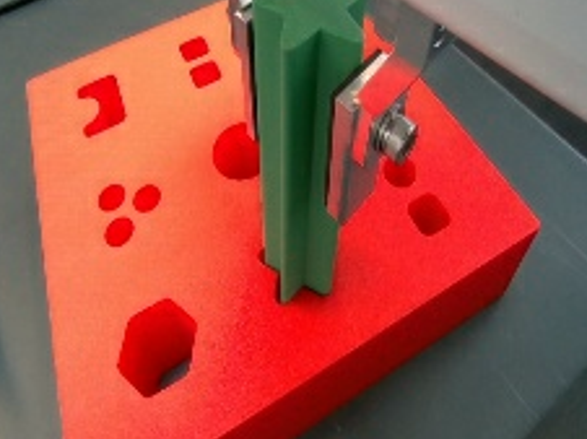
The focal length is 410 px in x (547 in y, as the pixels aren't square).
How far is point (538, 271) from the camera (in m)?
0.242
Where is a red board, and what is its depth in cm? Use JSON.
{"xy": [154, 266], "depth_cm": 19.8}
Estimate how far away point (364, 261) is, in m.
0.194
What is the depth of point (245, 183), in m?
0.219
